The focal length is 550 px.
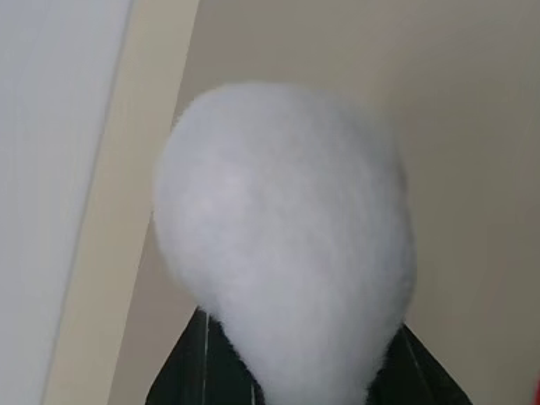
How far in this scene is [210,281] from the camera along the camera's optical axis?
6.5 centimetres

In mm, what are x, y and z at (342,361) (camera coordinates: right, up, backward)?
(8, -18, -61)

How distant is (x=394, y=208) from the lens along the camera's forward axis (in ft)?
0.224

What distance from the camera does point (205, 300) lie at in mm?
67

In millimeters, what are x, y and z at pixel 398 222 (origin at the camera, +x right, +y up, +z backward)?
(15, -3, -68)

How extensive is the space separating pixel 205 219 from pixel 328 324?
1.9cm

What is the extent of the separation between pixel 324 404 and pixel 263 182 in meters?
0.026

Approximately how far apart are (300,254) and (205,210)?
0.041 feet

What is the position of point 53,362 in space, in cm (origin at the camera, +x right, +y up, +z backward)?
(-20.1, -14.9, -49.2)

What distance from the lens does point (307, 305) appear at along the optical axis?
0.199ft

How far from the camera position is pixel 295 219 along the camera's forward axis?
6.2 centimetres

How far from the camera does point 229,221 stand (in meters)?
0.064

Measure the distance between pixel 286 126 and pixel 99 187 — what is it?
0.421 metres

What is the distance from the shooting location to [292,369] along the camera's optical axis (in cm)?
6.0

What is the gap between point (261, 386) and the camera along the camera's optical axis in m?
0.061

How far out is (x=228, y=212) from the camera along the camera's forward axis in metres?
0.064

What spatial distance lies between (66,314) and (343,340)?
47.2 centimetres
